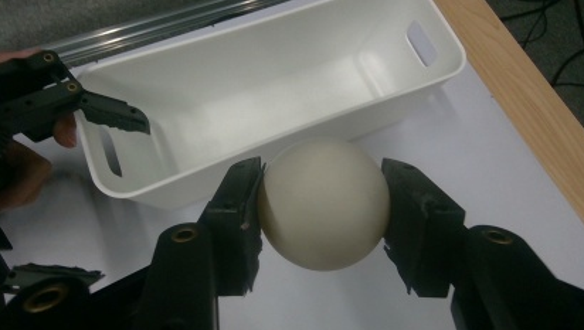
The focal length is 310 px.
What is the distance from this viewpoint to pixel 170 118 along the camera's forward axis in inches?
11.84

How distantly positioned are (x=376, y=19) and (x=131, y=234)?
30.0cm

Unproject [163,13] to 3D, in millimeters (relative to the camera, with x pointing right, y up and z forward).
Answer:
(-484, 572, 1155)

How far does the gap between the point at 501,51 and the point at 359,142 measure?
0.239m

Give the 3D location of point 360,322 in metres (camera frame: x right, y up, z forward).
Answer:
(0.060, -0.137, 0.265)

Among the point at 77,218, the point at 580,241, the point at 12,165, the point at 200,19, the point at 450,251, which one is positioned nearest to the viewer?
the point at 450,251

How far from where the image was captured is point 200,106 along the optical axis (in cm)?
30.6

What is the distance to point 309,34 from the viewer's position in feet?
0.913

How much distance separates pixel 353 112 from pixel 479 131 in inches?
7.51

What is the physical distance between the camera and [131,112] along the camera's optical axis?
0.194m

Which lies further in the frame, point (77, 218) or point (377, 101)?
point (77, 218)

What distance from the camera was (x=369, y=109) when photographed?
0.761ft

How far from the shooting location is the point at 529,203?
1.019ft

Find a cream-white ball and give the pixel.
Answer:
[323,203]

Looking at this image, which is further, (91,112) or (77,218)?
(77,218)

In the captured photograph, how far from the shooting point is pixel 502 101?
0.364 meters

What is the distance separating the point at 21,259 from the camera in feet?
0.860

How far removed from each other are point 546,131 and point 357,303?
0.300 metres
